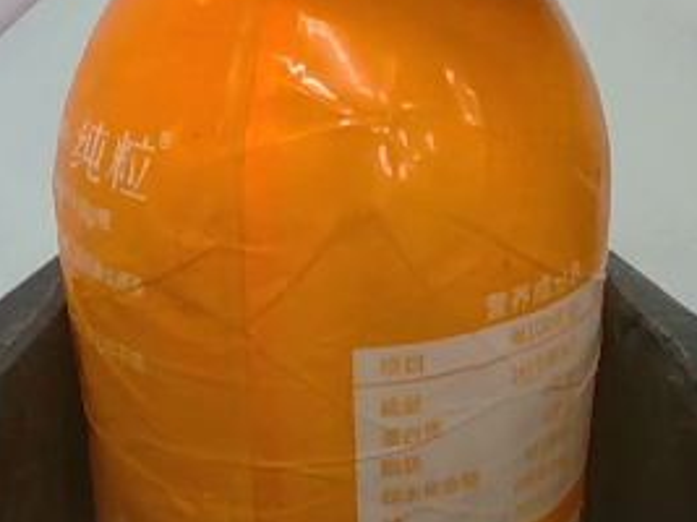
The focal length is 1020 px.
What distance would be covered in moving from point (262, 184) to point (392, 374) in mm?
22

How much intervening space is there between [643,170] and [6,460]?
0.440 meters

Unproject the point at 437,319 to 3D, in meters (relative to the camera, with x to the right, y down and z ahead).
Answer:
(0.008, 0.005, 0.095)

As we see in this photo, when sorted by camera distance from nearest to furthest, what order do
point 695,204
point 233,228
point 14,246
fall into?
point 233,228 → point 695,204 → point 14,246

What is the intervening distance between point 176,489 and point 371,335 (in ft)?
0.092

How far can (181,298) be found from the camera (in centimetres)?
9.6

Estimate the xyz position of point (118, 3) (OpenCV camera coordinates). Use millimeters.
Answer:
(-24, -27, 106)

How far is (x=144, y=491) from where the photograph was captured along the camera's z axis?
110 millimetres

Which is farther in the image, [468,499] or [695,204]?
[695,204]

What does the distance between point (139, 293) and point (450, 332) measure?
3.0 centimetres

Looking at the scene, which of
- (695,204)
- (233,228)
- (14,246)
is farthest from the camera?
(14,246)

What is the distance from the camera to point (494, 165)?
0.308 ft

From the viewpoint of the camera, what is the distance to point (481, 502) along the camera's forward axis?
0.106 m

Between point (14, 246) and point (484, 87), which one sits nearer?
point (484, 87)

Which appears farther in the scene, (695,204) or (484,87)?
(695,204)

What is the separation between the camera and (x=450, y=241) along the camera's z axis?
3.65 inches

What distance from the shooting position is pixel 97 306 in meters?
0.104

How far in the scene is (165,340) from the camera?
99mm

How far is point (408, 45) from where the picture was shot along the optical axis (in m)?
0.092

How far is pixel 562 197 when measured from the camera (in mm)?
100

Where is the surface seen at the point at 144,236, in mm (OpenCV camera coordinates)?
(-19, -2, 96)
